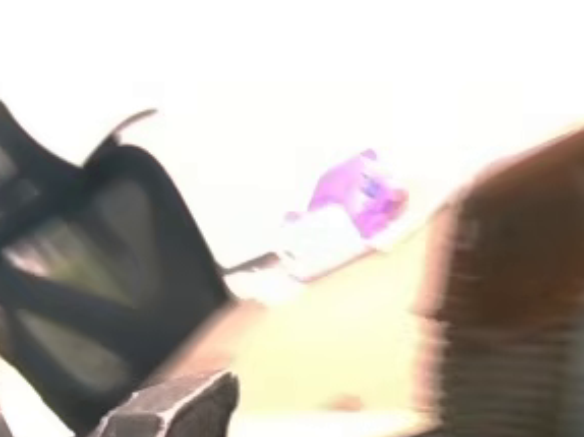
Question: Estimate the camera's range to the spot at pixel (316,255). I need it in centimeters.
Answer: It's 78.6 cm away.

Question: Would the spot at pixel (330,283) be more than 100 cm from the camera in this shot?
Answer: no

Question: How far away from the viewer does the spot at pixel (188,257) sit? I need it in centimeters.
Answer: 101.5 cm.

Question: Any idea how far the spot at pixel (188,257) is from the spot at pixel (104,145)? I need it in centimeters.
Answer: ~19.9 cm

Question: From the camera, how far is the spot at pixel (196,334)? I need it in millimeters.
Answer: Somewhere near 1112 mm.

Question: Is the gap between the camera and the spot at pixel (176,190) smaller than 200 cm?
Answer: yes

